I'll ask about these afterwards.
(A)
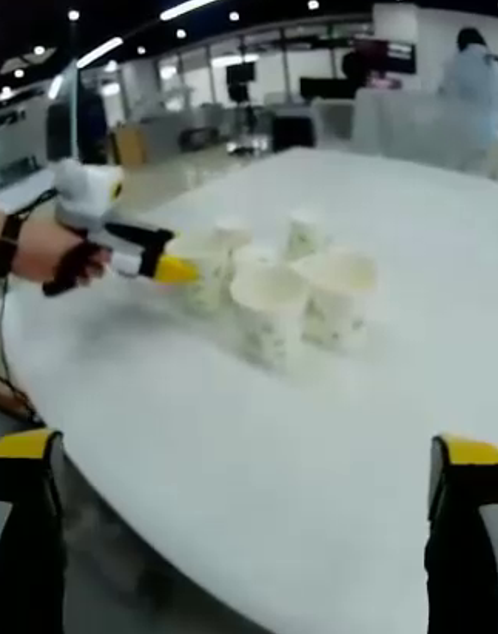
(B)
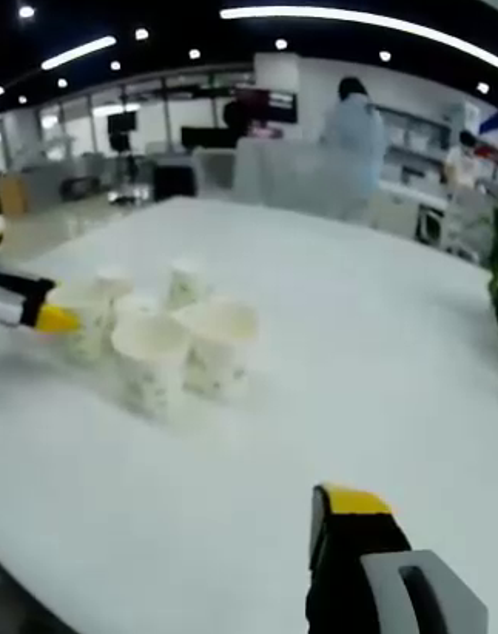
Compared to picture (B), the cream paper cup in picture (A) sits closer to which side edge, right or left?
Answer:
Right
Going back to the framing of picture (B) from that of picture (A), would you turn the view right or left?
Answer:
Right
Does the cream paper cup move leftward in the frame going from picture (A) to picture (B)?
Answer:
Yes
